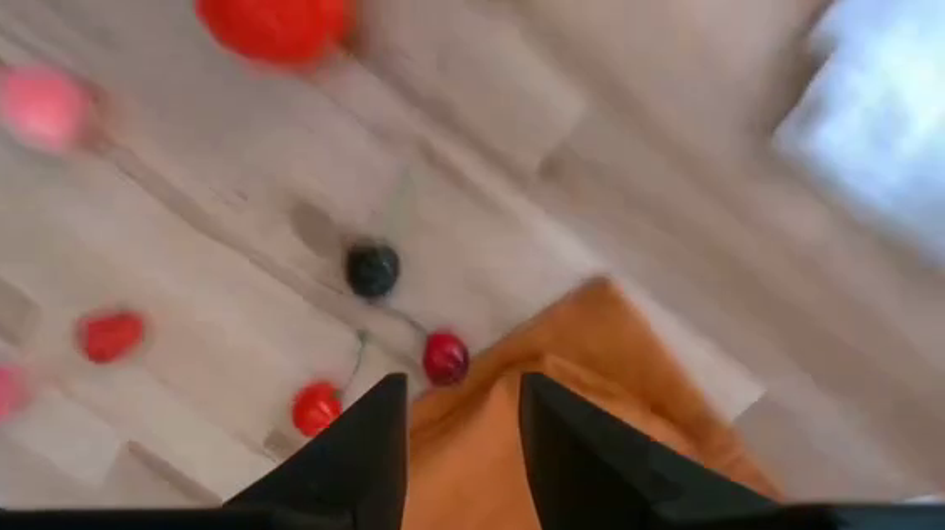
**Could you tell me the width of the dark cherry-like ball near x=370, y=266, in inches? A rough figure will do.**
1 in

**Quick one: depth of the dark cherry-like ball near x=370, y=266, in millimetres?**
221 mm

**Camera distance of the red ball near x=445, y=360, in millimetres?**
235 mm

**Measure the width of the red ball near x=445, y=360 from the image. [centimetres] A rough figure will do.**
2 cm

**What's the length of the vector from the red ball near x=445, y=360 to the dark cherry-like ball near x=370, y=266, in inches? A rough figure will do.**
2 in

